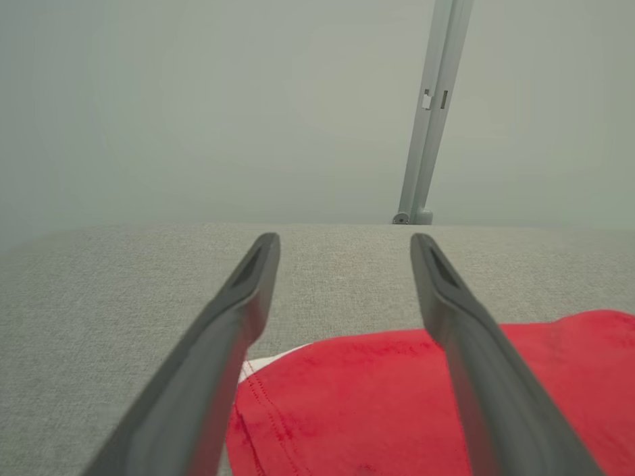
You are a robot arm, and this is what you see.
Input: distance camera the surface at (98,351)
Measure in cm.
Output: 23.8 centimetres
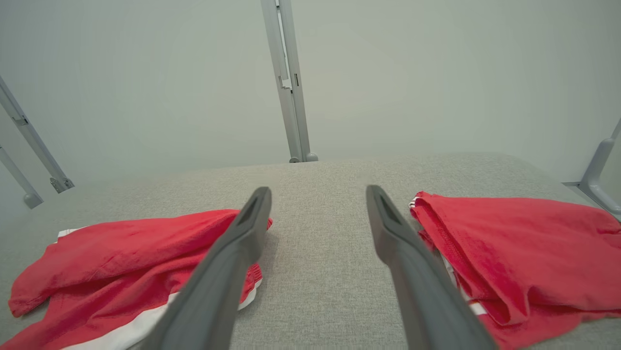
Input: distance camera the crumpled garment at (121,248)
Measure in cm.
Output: 25.2 centimetres
